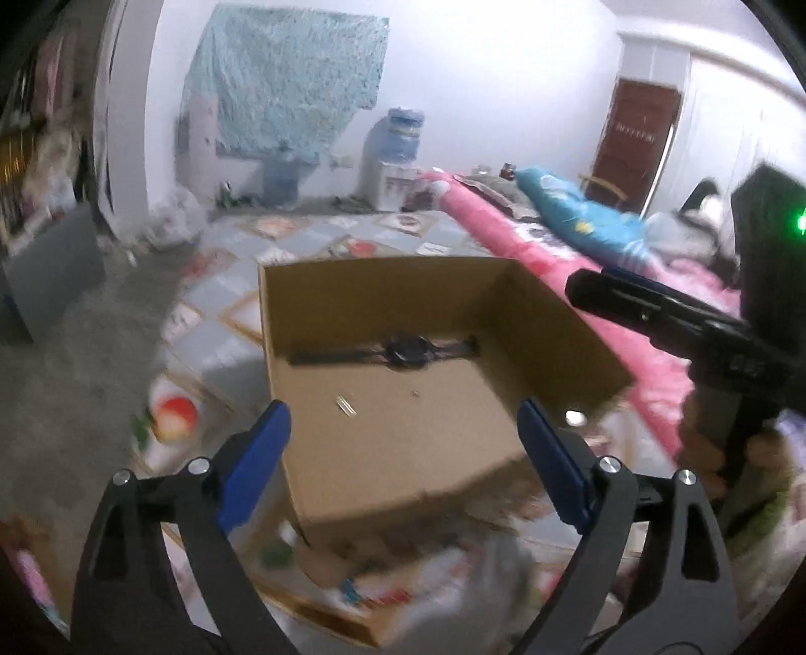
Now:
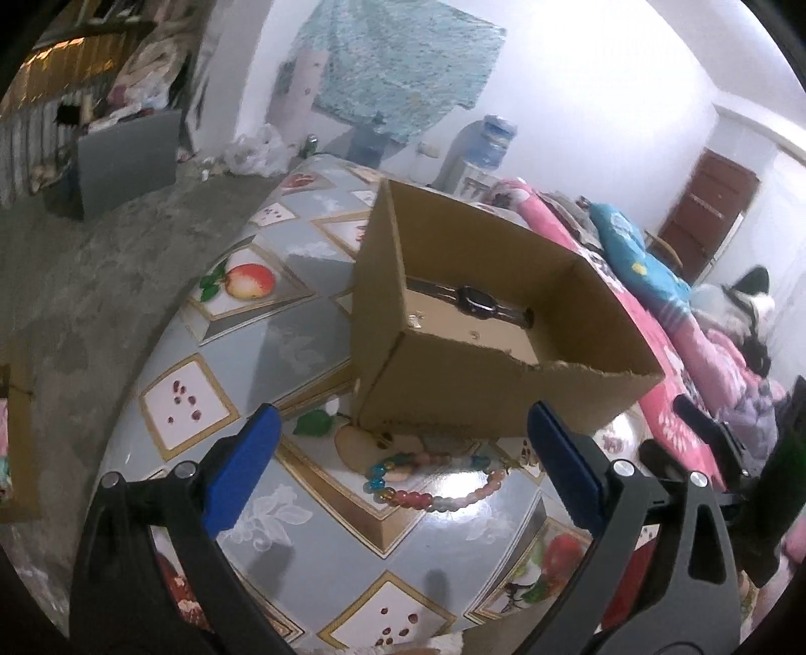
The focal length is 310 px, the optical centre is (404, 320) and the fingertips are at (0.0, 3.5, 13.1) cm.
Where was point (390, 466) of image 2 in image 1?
[359, 575]
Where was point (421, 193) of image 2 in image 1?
[295, 267]
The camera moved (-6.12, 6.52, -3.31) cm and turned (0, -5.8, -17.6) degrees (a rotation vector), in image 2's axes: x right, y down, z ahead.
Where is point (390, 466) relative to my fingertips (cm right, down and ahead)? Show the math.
Same point in image 1: (359, 575)
Lens distortion: too large to triangulate
Depth ≈ 20.4 cm
Right of the camera ≈ -1.0 cm
Down from the camera ≈ 10.4 cm
Offset = (right, down, depth) − fingertips = (-1.0, 10.4, 20.4) − (0.0, 3.5, 13.1) = (-1.0, 6.9, 7.3) cm
Between the fingers? no
